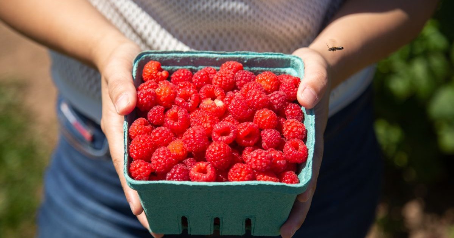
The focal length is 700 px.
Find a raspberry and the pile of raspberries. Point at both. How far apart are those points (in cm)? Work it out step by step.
Raspberry: pixel (204, 120), depth ≈ 51.8 cm
Pile of raspberries: pixel (217, 125), depth ≈ 50.9 cm
Offset in the image plane ≈ 1.1 cm
Depth offset = 51.8 - 50.9 = 0.9 cm
Distance = √(offset in the image plane² + depth offset²) = √(1.1² + 0.9²) = 1.4 cm
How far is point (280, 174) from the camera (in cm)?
49.9
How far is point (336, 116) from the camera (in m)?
0.63
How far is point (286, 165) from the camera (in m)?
0.50
